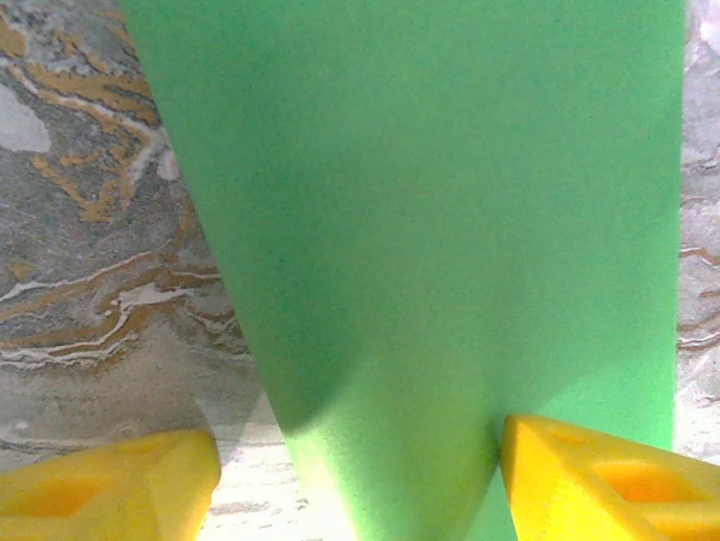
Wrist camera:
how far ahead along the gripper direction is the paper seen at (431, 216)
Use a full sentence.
Moving straight along its axis, the tool tip reaches the level of the paper seen at (431, 216) after 1.0 centimetres.
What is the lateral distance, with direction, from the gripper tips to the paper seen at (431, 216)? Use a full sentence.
Relative to the jaws, the side-to-side position of the paper seen at (431, 216) is 1.5 centimetres right.
